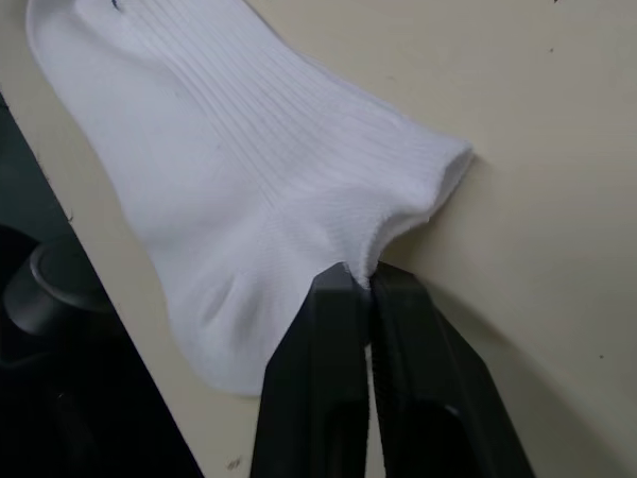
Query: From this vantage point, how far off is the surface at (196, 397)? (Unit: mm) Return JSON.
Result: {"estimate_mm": 118}
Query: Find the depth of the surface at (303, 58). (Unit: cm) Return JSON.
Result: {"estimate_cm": 13.3}
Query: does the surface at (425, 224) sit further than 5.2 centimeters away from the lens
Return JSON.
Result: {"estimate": true}
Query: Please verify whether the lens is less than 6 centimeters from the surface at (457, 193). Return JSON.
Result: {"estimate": false}
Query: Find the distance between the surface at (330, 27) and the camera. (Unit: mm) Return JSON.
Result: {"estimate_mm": 134}
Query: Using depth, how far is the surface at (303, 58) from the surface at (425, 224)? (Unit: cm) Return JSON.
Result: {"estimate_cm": 7.0}
